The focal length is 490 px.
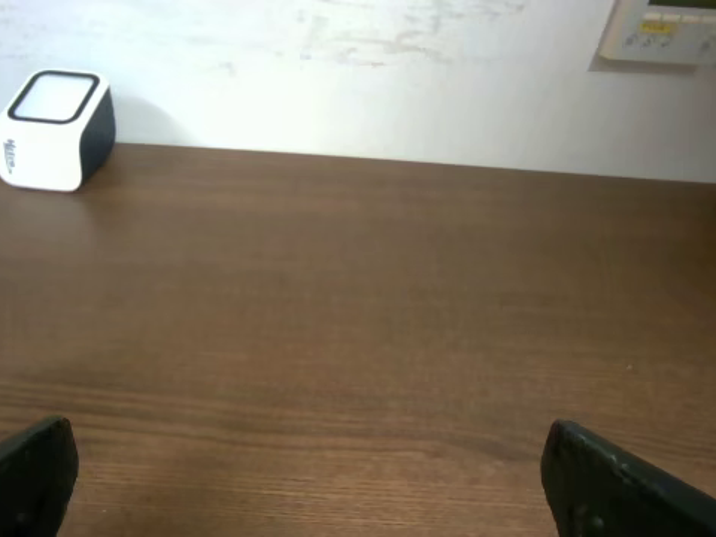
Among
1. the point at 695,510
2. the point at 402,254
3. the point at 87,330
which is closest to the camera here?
the point at 695,510

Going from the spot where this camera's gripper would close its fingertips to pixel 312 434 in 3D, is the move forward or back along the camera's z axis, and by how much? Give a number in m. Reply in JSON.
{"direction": "forward", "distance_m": 0.186}

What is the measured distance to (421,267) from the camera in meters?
0.438

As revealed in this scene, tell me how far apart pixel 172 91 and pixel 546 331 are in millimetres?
477

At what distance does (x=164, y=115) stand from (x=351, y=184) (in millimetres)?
245

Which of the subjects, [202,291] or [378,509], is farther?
[202,291]

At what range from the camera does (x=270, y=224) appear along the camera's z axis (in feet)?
1.525

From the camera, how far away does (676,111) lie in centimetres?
62.1

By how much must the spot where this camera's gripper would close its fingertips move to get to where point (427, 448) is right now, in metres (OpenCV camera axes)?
(0.050, 0.070, 0.192)

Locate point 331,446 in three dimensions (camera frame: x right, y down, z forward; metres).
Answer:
(-0.015, 0.102, 0.277)

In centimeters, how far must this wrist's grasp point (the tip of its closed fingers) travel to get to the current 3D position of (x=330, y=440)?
19.7

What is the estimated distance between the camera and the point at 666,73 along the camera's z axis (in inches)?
23.33

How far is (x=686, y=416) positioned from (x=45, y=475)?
1.239 ft

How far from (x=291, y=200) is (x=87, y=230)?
0.202m

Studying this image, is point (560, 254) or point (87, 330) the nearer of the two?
point (87, 330)

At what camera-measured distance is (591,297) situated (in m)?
0.437

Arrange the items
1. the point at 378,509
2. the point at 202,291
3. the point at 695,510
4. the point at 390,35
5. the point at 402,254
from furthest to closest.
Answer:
the point at 390,35, the point at 402,254, the point at 202,291, the point at 378,509, the point at 695,510

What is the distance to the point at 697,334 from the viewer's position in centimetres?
41.4

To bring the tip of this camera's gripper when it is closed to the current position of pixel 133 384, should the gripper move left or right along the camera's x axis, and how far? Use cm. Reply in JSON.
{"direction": "left", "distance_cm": 13.1}

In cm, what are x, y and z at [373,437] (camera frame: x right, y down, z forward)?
(0.9, 9.9, 28.7)

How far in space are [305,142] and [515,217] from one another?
0.265 metres

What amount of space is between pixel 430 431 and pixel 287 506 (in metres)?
0.097

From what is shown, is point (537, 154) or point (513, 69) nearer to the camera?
point (513, 69)

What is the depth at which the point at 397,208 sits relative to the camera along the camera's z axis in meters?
0.523

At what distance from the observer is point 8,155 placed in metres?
0.444

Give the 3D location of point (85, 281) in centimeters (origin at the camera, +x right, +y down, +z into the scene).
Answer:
(-21.5, 1.0, 36.1)

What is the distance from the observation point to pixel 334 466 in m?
0.267
